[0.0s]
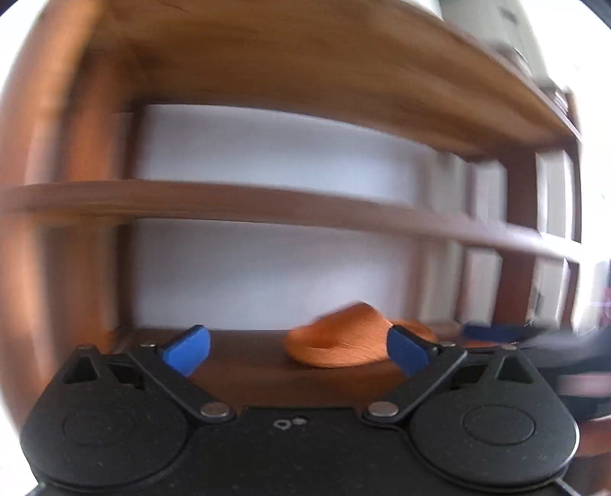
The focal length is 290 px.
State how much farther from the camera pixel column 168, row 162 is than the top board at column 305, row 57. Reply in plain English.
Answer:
5.5 in farther.
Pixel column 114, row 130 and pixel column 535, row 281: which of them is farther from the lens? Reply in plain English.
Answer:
That's pixel column 535, row 281.
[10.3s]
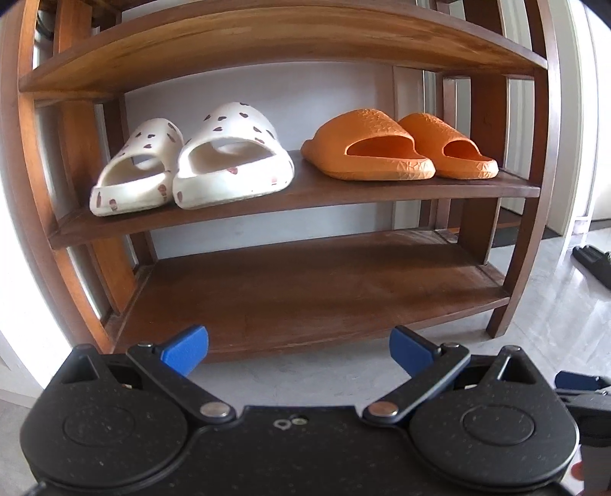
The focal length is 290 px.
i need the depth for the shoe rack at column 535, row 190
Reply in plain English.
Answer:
That's 11.5 in.
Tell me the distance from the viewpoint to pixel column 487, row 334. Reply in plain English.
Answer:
Estimated at 17.3 in.
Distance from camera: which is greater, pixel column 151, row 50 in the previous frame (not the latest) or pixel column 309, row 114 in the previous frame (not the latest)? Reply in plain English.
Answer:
The farther one is pixel column 309, row 114 in the previous frame (not the latest).
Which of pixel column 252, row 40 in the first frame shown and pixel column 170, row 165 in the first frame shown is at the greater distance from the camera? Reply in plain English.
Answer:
I'd go with pixel column 170, row 165 in the first frame shown.
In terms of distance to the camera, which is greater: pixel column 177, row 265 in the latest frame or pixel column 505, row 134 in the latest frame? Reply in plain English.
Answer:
Pixel column 177, row 265 in the latest frame is further away.
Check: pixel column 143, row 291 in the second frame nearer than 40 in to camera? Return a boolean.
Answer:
true
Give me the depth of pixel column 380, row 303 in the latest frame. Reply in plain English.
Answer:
It's 16.0 in away.
